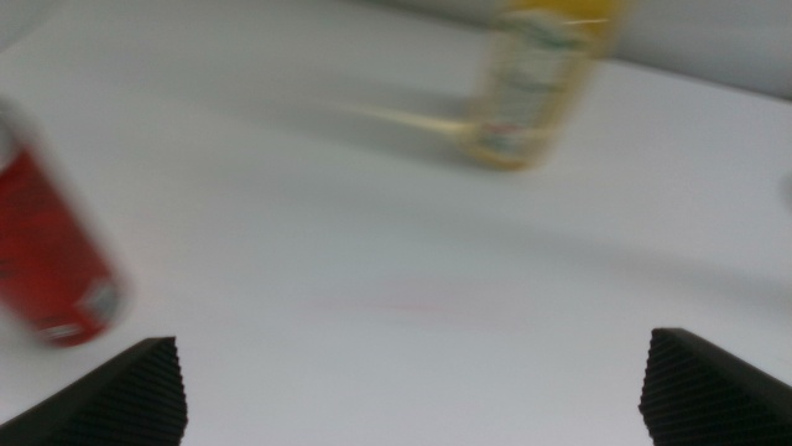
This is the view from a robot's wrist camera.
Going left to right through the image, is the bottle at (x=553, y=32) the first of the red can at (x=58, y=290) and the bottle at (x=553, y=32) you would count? no
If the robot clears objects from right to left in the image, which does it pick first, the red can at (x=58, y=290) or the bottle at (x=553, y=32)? the bottle
